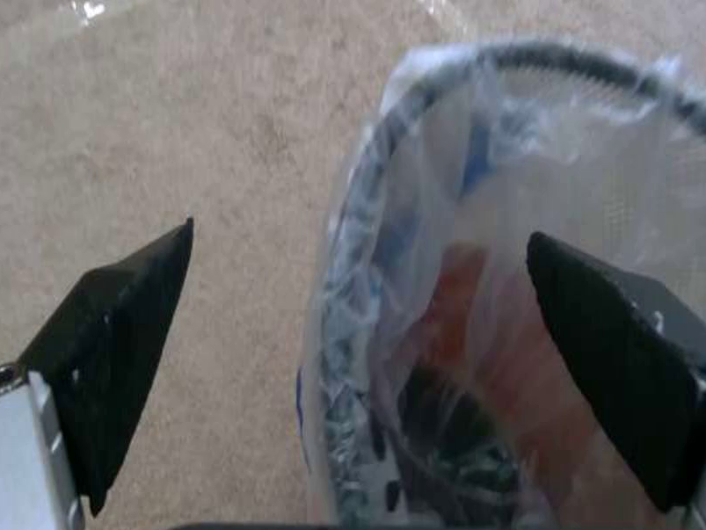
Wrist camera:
Depth-wise, which is further back, the point at (302, 281) or the point at (265, 63)?
[1] the point at (302, 281)
[2] the point at (265, 63)
[2] the point at (265, 63)
depth of the point at (313, 164)
[1] 24 cm
[2] 47 cm
[2] 47 cm
Range to the point at (141, 460)?
[1] 138 cm
[2] 17 cm
[3] 34 cm
[4] 69 cm
[3] 34 cm
